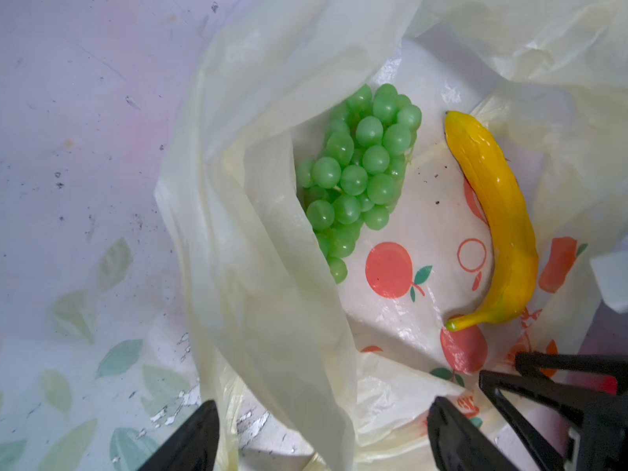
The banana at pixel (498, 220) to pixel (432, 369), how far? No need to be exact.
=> 124 millimeters.
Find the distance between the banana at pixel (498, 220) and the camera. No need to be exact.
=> 209 millimeters.
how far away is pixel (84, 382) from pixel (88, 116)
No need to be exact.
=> 156 millimeters.
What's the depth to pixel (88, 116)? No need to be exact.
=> 184 millimeters.
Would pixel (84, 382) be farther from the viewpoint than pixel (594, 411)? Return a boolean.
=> True
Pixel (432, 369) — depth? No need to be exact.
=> 199 millimeters.
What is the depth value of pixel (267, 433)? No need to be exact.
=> 174 millimeters.
